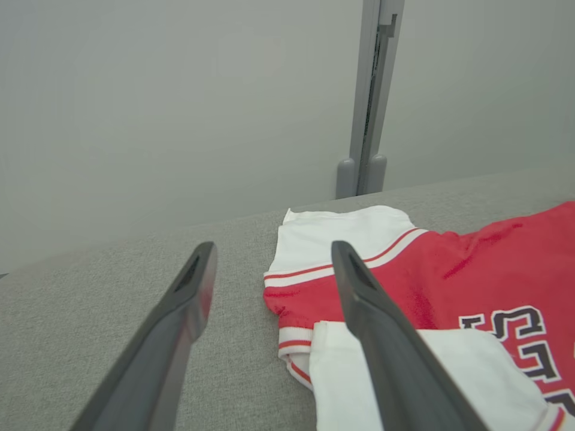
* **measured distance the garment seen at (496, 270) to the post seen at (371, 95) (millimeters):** 455
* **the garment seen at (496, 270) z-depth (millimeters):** 243
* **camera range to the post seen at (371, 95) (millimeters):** 597
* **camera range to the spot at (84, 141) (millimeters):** 528
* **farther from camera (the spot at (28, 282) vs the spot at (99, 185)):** spot at (99, 185)
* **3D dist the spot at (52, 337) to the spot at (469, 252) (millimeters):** 369
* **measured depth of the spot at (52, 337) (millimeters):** 237
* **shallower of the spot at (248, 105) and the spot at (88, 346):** spot at (88, 346)
